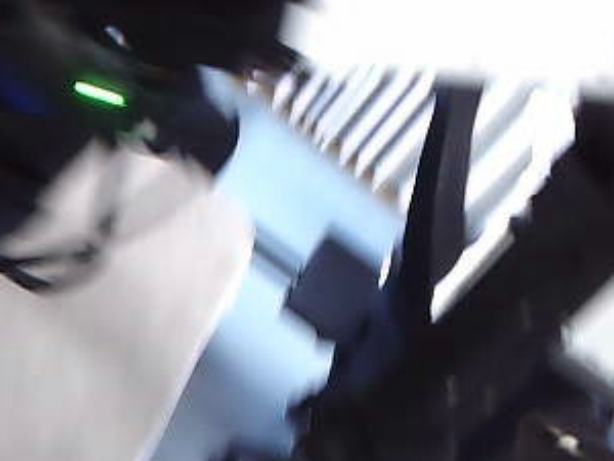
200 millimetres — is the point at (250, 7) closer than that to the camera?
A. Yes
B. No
B.
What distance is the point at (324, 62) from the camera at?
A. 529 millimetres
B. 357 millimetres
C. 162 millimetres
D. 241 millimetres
B.
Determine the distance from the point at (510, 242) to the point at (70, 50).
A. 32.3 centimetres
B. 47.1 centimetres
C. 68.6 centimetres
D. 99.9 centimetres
A.
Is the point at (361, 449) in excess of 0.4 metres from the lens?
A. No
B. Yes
B.
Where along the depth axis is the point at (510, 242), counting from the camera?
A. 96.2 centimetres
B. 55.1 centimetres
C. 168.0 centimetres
B.
